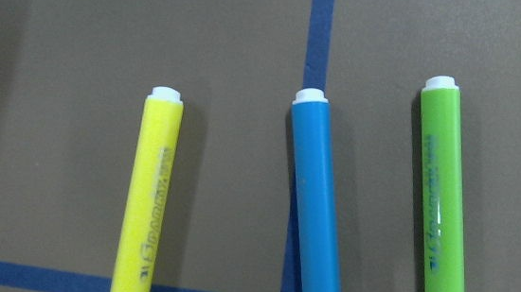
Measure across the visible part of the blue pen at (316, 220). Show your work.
True size ~ 1.5 cm
Edge pixels: (298, 222), (335, 220)
Size in pixels = sqrt((335 - 298)**2 + (222 - 220)**2) = 37 px
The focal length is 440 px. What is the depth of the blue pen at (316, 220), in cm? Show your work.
Distance from the camera = focal length * true size / size in pixels = 440 * 1.5 / 37 = 17.8 cm
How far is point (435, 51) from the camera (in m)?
0.19
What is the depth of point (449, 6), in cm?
19.3
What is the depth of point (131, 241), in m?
0.17
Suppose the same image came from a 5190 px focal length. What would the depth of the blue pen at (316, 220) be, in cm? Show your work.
Distance from the camera = focal length * true size / size in pixels = 5190 * 1.5 / 37 = 210.4 cm
